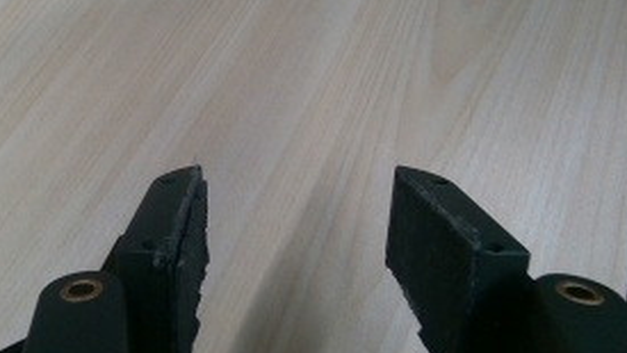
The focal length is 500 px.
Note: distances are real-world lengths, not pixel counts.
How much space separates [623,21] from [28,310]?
22.1 cm

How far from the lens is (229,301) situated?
5.35 inches

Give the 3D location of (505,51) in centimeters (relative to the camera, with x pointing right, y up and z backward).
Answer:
(6.6, 4.4, -18.2)

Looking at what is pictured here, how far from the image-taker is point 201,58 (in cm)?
16.8

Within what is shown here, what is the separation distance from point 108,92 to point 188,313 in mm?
105

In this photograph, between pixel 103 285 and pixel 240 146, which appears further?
pixel 240 146

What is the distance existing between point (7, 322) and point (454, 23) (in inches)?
6.86

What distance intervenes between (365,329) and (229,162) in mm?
63

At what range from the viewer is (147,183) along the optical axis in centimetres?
14.7

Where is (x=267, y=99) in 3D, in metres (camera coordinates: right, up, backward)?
(-0.016, 0.026, -0.164)

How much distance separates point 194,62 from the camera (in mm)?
167

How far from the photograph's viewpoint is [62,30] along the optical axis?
0.548ft

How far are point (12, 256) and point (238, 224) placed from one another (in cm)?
6.6

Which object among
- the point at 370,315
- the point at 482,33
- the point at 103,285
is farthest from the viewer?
the point at 482,33

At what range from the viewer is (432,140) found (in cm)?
16.4

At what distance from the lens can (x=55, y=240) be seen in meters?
0.137

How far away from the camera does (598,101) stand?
177 millimetres

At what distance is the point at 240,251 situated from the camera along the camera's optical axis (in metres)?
0.142

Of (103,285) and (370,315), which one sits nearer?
(103,285)

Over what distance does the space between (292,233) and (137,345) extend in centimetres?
7.7

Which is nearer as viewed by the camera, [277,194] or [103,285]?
[103,285]

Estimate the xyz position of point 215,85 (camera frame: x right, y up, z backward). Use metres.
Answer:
(-0.033, 0.031, -0.164)

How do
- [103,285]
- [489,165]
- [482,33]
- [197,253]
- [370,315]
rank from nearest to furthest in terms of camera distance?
[103,285]
[197,253]
[370,315]
[489,165]
[482,33]
